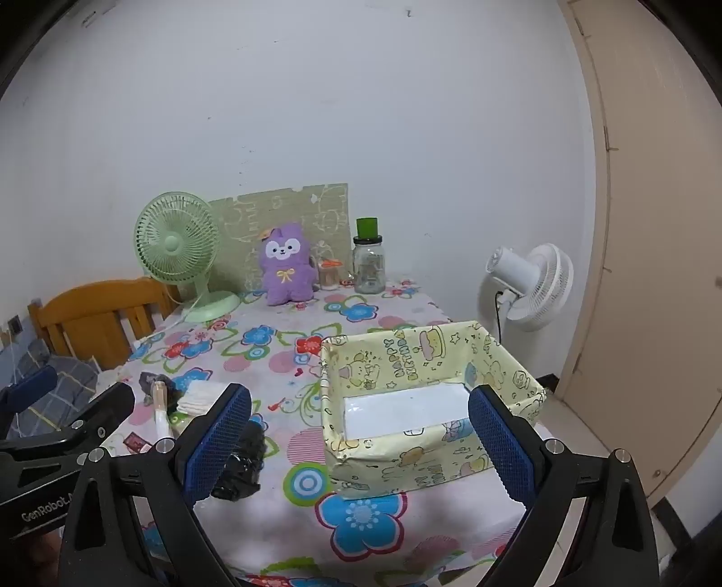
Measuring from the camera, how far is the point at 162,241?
47.8 cm

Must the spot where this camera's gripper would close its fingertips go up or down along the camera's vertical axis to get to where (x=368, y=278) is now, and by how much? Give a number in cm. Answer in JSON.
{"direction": "up", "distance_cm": 11.2}

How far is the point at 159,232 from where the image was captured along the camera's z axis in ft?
1.55

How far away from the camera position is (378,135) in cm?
67.1

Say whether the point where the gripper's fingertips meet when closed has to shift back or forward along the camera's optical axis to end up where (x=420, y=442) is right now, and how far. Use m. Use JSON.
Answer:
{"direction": "forward", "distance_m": 0.051}

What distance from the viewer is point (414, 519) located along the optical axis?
0.20 metres

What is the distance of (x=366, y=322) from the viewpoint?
56.3 cm

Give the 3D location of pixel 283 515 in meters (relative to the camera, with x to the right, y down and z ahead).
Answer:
(-0.072, 0.195, 0.204)

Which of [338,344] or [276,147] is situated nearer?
[338,344]

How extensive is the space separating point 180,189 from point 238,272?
1.043ft

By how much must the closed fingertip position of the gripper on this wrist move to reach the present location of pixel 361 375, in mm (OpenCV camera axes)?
(2, 42, 201)

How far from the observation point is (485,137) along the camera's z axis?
27.52 inches

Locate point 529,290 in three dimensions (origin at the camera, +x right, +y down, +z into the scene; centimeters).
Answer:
(50.5, -5.6, 71.2)

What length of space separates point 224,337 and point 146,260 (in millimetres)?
273

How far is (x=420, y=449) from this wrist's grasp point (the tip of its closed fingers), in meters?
0.10

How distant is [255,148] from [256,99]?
0.504ft

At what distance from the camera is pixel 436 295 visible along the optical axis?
889mm

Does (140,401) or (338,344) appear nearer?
(338,344)

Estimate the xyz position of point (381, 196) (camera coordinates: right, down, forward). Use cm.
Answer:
(6.3, -32.0, 74.4)

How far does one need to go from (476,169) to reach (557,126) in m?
0.48

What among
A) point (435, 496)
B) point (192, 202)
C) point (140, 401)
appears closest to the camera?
point (435, 496)

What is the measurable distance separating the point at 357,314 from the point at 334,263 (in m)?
0.17

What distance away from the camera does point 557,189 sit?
2.590 ft

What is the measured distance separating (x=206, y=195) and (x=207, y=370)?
51.9cm

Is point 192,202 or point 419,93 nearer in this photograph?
point 192,202

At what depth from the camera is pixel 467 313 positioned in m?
0.94

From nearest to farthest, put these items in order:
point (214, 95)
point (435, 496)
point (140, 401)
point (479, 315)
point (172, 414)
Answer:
point (435, 496) < point (172, 414) < point (140, 401) < point (214, 95) < point (479, 315)
